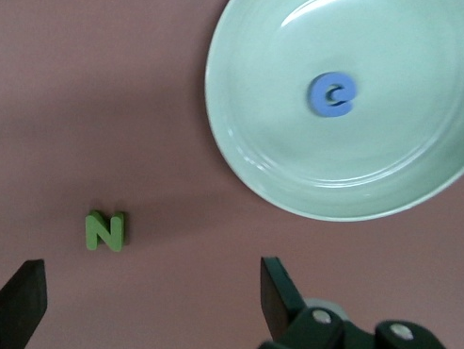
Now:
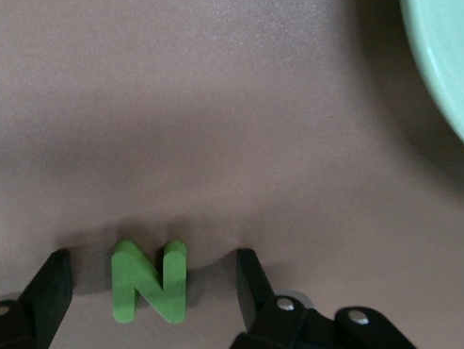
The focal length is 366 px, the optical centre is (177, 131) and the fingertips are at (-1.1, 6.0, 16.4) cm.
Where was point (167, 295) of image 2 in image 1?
[112, 238]
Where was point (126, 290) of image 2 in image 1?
[92, 234]
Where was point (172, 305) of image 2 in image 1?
[115, 242]
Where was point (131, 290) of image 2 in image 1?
[95, 234]
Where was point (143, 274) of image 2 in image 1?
[101, 227]
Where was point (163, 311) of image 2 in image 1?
[111, 245]
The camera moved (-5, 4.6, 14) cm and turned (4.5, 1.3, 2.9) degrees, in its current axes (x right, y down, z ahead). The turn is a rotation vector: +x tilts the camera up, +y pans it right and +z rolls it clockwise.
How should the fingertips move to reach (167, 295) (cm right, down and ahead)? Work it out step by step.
Same point in image 1: (112, 238)
Lens distortion: small
Without the rotation = (112, 238) rotated by (-4.5, -1.3, -2.9) degrees = (108, 274)
Parallax in x = 108 − 167 = -59 px
Pixels from centre = 108 − 177 = -69 px
Depth = (focal length × move right − pixels from centre × move ahead) / parallax = (366 × (-5) − (-69) × 14) / (-59) = (-1830 − (-966)) / (-59) = -864 / (-59) = 14.6 cm
Right of the camera = (x − centre x) × depth / focal length = (167 − 177) × 14.6 / 366 = -0.4 cm
Down from the camera = (y − centre y) × depth / focal length = (295 − 131) × 14.6 / 366 = 6.5 cm
Offset = (right, down, depth) − fingertips = (-0.4, 6.5, 14.6) − (-1.1, 6.0, 16.4) = (0.7, 0.5, -1.8) cm
Would the fingertips close on that exact spot? yes
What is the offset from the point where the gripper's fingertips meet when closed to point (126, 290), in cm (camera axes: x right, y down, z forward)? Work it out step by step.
Same point in image 1: (92, 234)
Lens distortion: small
Without the rotation = (92, 234) rotated by (-4.5, -1.3, -2.9) degrees = (87, 271)
Parallax in x = 87 − 126 = -39 px
Pixels from centre = 87 − 177 = -90 px
Depth = (focal length × move right − pixels from centre × move ahead) / parallax = (366 × (-5) − (-90) × 14) / (-39) = (-1830 − (-1260)) / (-39) = -570 / (-39) = 14.6 cm
Right of the camera = (x − centre x) × depth / focal length = (126 − 177) × 14.6 / 366 = -2.0 cm
Down from the camera = (y − centre y) × depth / focal length = (290 − 131) × 14.6 / 366 = 6.3 cm
Offset = (right, down, depth) − fingertips = (-2.0, 6.3, 14.6) − (-1.1, 6.0, 16.4) = (-0.9, 0.3, -1.8) cm
Would the fingertips close on that exact spot? yes
